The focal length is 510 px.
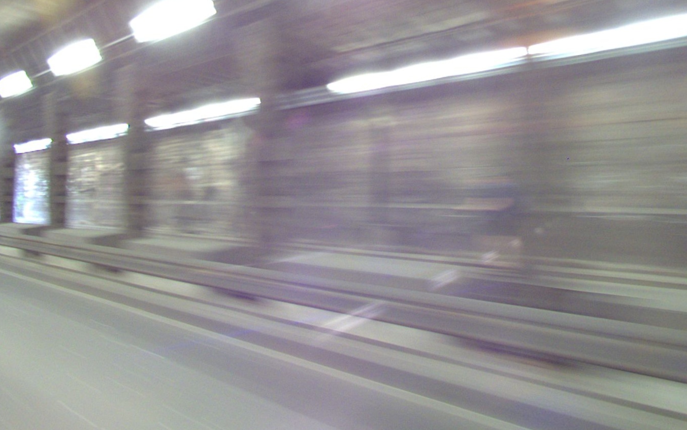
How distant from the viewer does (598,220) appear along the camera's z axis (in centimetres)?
947

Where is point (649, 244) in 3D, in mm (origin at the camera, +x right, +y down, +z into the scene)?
(5307, 475, 8980)

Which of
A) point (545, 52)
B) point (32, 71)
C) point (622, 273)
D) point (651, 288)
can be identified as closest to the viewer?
point (545, 52)

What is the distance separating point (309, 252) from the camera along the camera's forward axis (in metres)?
13.6

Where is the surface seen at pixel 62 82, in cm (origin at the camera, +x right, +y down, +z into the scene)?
(-590, -271, 1035)

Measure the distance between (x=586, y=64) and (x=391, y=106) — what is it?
4.55m

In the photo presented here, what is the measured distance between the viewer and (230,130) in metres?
16.7

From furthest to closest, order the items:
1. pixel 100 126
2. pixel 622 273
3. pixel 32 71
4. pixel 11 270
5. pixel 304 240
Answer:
pixel 100 126
pixel 304 240
pixel 32 71
pixel 11 270
pixel 622 273

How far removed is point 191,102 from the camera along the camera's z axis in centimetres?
1660

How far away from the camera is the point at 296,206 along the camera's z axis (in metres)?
14.6

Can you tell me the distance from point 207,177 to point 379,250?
7792 millimetres

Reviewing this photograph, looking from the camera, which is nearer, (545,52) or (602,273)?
(545,52)

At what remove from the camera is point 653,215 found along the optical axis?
896 cm

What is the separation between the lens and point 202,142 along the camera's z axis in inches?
699

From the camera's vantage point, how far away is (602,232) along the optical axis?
9.44m

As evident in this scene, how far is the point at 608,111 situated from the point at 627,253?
8.26 ft

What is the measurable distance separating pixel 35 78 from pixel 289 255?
7270 millimetres

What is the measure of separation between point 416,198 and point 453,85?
106 inches

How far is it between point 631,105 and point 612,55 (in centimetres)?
95

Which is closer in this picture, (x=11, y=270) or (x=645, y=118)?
(x=645, y=118)

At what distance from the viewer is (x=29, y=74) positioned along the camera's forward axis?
11.3m

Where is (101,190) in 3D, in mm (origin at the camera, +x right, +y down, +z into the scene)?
(-11017, -1094, 22840)

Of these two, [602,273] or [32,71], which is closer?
[602,273]
